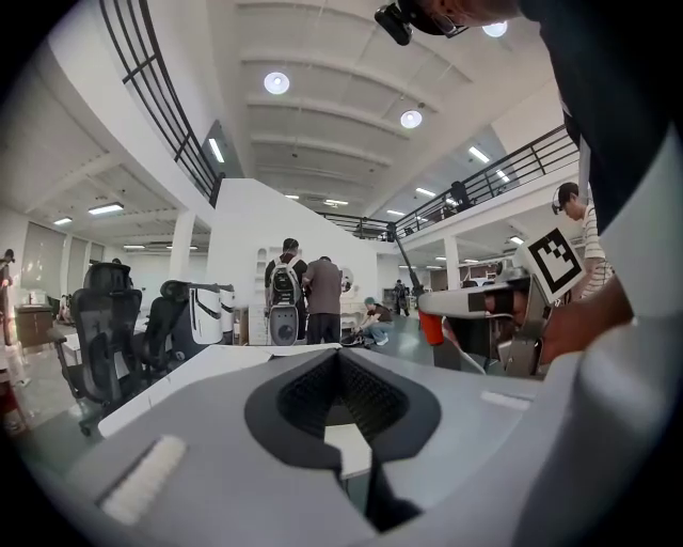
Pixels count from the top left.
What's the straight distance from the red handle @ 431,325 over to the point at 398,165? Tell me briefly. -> The point at 398,165 lies at a distance from the red handle @ 431,325 of about 768.5 centimetres.
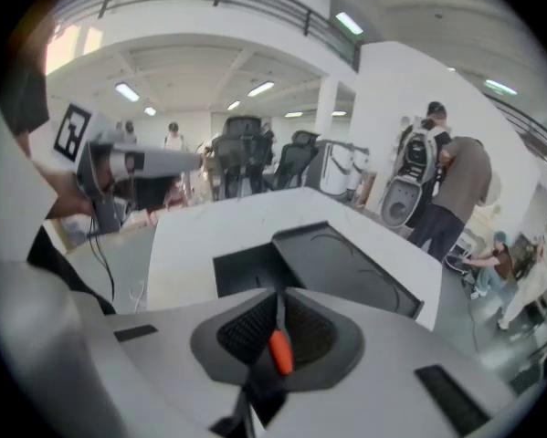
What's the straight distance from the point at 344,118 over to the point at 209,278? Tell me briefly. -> The point at 209,278 lies at a distance from the point at 344,118 of about 609.3 centimetres.
